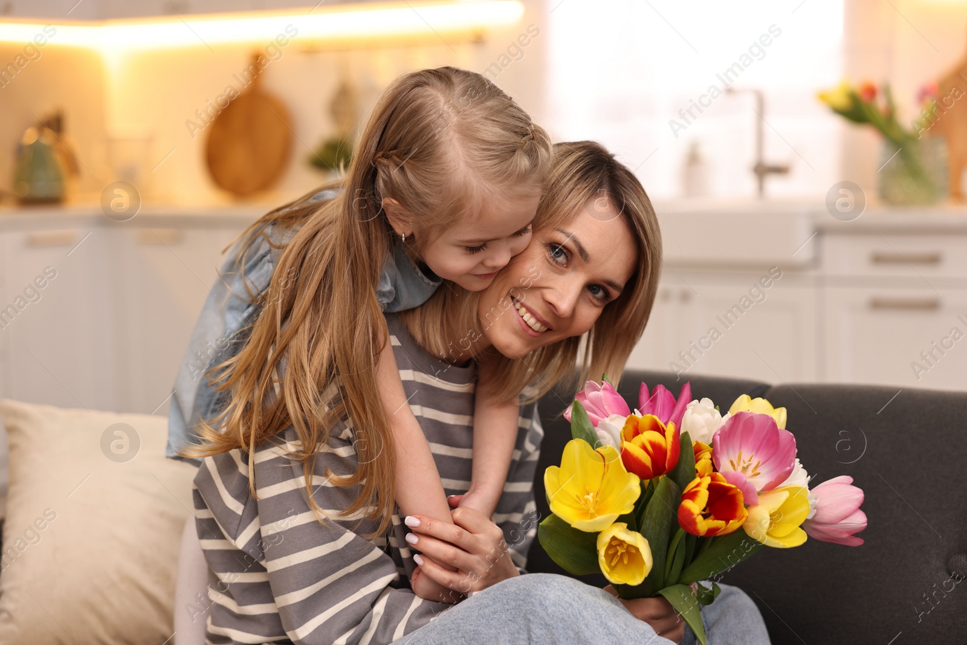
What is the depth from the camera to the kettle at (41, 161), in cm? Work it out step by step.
Edges: (36, 126), (36, 204)
True size across the view ≈ 32.5 cm
Size in pixels = 204 - 126 = 78 px
Focal length ≈ 900 px
Depth = focal length × true size / size in pixels = 900 × 32.5 / 78 = 375.0 cm
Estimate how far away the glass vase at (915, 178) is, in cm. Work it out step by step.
Edges: (878, 170), (948, 170)
True size across the view ≈ 21.8 cm
Size in pixels = 948 - 878 = 70 px
Depth = focal length × true size / size in pixels = 900 × 21.8 / 70 = 280.3 cm
